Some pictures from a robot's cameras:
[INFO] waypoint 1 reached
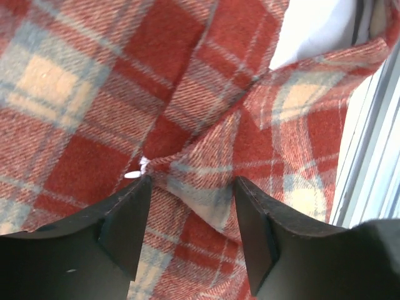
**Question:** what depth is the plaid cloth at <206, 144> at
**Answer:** 0.163m

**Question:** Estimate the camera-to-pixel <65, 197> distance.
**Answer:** 0.141m

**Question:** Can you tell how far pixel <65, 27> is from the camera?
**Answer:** 0.129m

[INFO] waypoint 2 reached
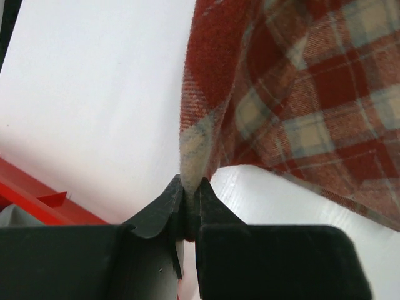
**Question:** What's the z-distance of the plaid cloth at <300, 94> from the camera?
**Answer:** 0.254m

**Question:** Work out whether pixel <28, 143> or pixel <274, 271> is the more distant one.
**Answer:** Pixel <28, 143>

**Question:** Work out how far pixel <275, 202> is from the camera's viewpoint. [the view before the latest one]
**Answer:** 0.099m

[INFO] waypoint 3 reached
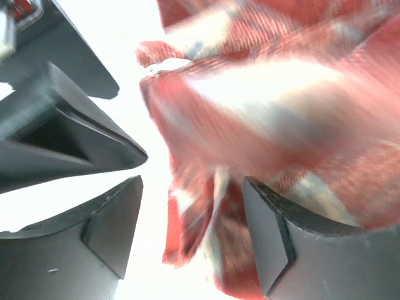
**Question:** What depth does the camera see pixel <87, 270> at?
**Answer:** 0.092m

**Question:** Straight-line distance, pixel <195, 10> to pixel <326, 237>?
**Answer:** 0.148m

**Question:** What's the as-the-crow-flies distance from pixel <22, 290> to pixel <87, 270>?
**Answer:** 0.032m

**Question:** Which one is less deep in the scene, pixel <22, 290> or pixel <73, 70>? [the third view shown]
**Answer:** Pixel <22, 290>

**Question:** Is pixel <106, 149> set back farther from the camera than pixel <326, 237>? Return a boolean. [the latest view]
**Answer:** True

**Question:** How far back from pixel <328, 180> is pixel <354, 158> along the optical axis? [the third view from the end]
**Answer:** 0.048m

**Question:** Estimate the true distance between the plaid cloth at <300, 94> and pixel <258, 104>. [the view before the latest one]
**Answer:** 0.044m

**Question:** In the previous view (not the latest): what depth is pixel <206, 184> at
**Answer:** 0.123m

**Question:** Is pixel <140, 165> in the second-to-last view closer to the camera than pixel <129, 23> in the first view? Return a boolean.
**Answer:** False

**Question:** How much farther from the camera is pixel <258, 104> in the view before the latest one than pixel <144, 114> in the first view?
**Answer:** 0.108m

